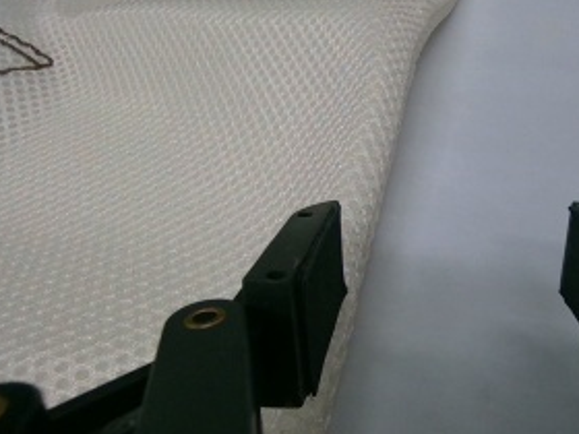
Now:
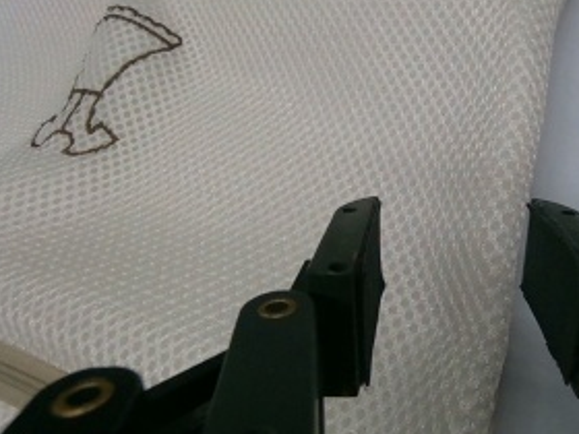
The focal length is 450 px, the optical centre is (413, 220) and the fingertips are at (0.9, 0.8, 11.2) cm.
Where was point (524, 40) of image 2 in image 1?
[381, 55]
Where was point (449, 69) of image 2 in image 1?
[314, 82]
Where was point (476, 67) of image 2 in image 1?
[338, 79]
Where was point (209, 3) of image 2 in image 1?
[87, 27]
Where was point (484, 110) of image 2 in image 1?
[346, 116]
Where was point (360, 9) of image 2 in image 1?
[234, 32]
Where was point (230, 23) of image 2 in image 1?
[106, 46]
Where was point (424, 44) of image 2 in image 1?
[293, 62]
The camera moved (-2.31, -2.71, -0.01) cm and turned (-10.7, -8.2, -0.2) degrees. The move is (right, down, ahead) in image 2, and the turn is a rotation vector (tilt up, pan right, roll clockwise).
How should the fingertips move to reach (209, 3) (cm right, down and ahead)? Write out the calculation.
Same point in image 1: (87, 27)
Lens distortion: small
With the camera's turn undone = (87, 27) rotated by (10.7, 8.2, 0.2) degrees = (151, -60)
Parallax in y = -60 − 3 = -63 px
Pixels from centre = -60 − 220 = -280 px
Depth = (focal length × move down − pixels from centre × move ahead) ÷ parallax = (450 × (-2.71) − (-280) × (-0.01)) ÷ (-63) = (-1219.5 − 2.8) ÷ (-63) = -1222.3 ÷ (-63) = 19.4 cm
Right of the camera ≈ -8.9 cm
Down from the camera ≈ -9.5 cm
Offset = (right, down, depth) − fingertips = (-8.9, -9.5, 19.4) − (0.9, 0.8, 11.2) = (-9.8, -10.3, 8.2) cm
Is that point where the fingertips would close? no
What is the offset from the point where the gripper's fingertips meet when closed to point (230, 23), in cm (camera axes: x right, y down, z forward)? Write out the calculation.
Same point in image 1: (106, 46)
Lens distortion: small
With the camera's turn undone = (106, 46) rotated by (10.7, 8.2, 0.2) degrees = (171, -40)
Parallax in y = -40 − 23 = -63 px
Pixels from centre = -40 − 220 = -260 px
Depth = (focal length × move down − pixels from centre × move ahead) ÷ parallax = (450 × (-2.71) − (-260) × (-0.01)) ÷ (-63) = (-1219.5 − 2.6) ÷ (-63) = -1222.1 ÷ (-63) = 19.4 cm
Right of the camera ≈ -8.0 cm
Down from the camera ≈ -8.6 cm
Offset = (right, down, depth) − fingertips = (-8.0, -8.6, 19.4) − (0.9, 0.8, 11.2) = (-8.9, -9.4, 8.2) cm
Is that point where the fingertips would close? no
